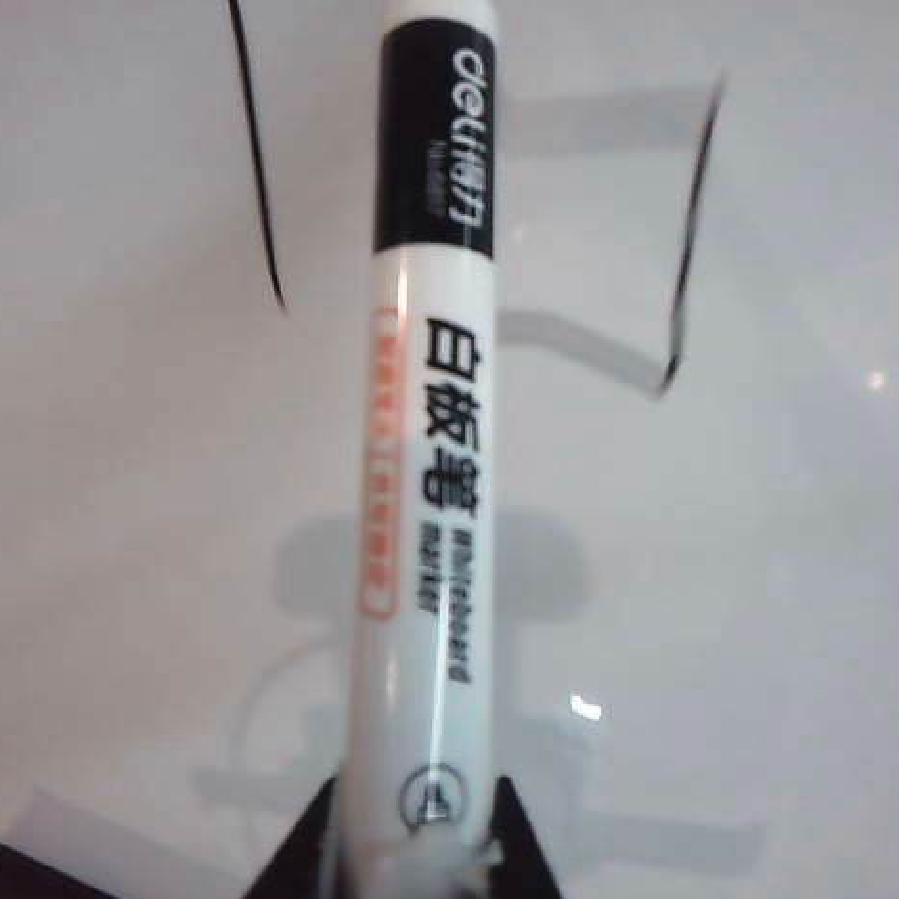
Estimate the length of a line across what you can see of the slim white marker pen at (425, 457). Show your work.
Real span ≈ 1.3 cm
Endpoints: (365, 454), (492, 461)
Apparent span = √((492 - 365)² + (461 - 454)²) = 127 px
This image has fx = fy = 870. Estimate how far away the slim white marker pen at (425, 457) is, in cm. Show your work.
Depth = focal length × real span / apparent span = 870 × 1.3 / 127 = 8.9 cm
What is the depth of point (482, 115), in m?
0.097
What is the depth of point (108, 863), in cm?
46.6
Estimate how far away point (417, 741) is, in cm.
8.2
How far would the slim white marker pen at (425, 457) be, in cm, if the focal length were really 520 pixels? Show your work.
Depth = focal length × real span / apparent span = 520 × 1.3 / 127 = 5.3 cm
